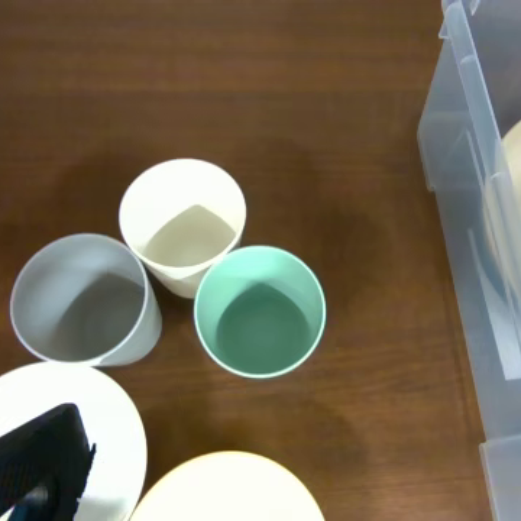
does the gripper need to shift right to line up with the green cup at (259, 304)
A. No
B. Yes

A.

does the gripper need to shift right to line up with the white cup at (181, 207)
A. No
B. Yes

A.

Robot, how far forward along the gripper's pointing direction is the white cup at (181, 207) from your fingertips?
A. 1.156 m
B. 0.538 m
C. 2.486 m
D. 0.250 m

D.

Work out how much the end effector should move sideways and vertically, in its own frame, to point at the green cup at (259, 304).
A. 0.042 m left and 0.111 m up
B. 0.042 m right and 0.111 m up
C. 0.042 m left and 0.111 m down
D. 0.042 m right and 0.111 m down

C.

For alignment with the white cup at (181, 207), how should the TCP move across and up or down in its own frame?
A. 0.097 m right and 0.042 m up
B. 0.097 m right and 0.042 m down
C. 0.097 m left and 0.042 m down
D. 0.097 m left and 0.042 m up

C.

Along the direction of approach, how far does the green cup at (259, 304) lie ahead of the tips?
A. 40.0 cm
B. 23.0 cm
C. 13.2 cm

B.

